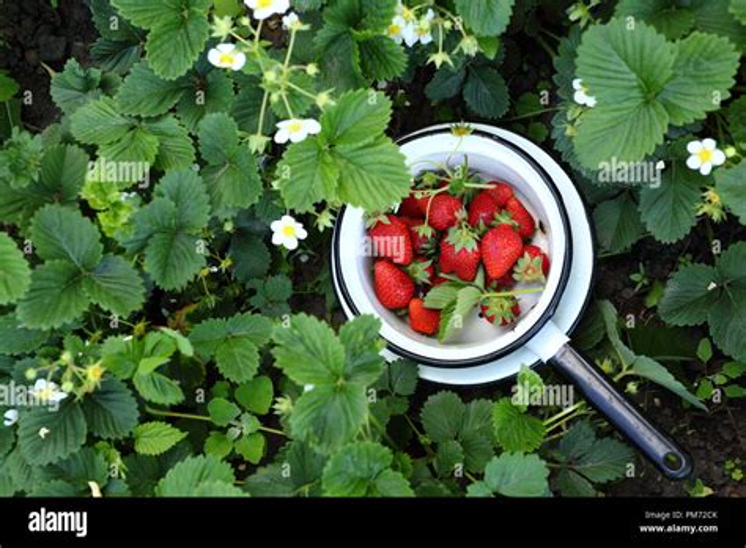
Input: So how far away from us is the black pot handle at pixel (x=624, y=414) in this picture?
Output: 1.012 m
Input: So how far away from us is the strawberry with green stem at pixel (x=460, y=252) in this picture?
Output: 1.081 m
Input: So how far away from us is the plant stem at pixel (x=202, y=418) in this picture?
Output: 1.078 m
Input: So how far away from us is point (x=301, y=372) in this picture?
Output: 0.949 m
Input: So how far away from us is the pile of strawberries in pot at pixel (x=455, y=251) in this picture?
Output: 1.080 m
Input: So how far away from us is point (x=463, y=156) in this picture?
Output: 1.099 m
